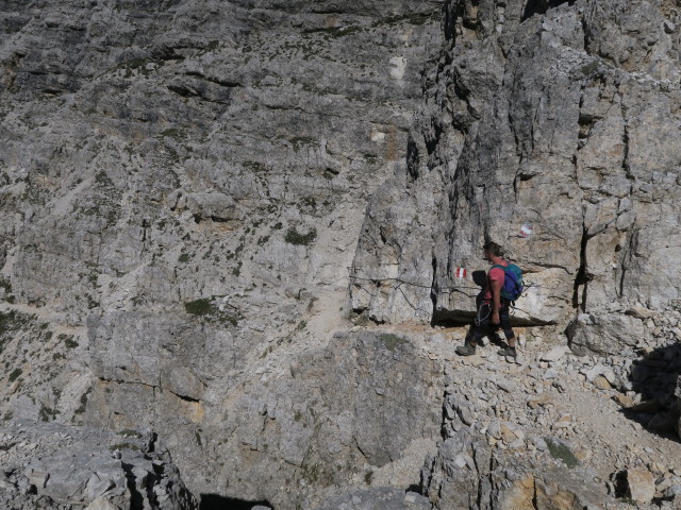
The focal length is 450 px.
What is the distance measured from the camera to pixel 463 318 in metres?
13.5

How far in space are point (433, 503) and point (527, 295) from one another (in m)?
5.71

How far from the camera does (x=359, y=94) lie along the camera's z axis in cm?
3338

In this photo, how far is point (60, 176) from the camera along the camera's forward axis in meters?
35.8

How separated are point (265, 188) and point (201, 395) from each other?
50.5 ft

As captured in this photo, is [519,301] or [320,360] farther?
[320,360]

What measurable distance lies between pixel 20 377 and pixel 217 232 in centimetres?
1482

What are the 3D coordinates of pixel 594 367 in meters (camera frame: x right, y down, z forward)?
(5.59, 2.47, 9.82)

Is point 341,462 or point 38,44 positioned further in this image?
point 38,44

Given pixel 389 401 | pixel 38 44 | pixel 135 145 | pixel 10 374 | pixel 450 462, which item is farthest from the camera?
pixel 38 44

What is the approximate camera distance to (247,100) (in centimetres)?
3406

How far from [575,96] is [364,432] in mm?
11563

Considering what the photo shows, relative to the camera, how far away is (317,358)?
16.5 metres

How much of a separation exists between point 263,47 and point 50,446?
3470 centimetres

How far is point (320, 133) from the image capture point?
32.1 meters

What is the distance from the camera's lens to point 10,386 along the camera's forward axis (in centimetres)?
2712

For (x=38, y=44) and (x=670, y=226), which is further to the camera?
(x=38, y=44)

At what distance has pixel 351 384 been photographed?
49.0 feet

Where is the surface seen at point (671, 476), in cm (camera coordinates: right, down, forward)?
(499, 334, 672)

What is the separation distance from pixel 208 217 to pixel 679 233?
2571 centimetres

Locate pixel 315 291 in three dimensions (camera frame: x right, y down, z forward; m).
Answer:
(-1.27, 1.87, 22.69)

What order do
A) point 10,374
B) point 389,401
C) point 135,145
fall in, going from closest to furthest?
point 389,401 < point 10,374 < point 135,145

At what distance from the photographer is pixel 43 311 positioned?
30969 millimetres
